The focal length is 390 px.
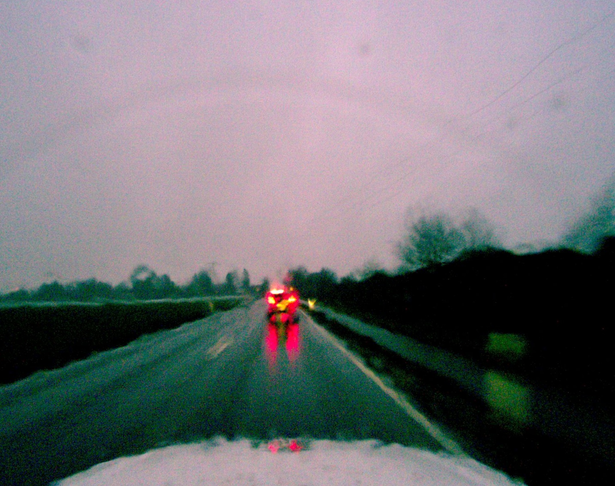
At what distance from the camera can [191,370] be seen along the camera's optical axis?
24.7ft

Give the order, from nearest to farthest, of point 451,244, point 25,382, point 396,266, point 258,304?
point 25,382 → point 258,304 → point 396,266 → point 451,244

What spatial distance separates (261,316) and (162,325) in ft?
17.2

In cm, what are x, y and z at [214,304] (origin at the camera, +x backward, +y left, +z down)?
(-3378, 821, 532)

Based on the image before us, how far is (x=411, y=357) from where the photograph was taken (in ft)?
29.5

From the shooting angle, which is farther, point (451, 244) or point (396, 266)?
point (451, 244)

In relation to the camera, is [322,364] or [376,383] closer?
[376,383]

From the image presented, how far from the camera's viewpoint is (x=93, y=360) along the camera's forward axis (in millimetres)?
9858

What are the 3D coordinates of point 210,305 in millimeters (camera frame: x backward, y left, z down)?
(-33637, 8505, 5414)

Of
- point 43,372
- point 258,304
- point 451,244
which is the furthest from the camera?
point 451,244

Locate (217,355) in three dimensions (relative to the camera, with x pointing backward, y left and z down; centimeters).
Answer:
(-955, 225, 279)

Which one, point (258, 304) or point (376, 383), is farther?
point (258, 304)

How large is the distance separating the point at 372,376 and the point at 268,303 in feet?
48.6

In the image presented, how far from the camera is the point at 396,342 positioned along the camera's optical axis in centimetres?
1297

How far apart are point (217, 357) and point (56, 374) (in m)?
3.57

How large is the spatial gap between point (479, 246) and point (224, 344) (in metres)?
26.7

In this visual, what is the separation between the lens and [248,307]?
69.3 feet

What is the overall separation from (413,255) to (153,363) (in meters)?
22.4

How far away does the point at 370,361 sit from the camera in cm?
866

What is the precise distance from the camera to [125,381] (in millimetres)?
6849

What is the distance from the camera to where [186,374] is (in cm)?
710

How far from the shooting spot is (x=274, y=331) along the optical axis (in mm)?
21024

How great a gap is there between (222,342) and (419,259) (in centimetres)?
1878
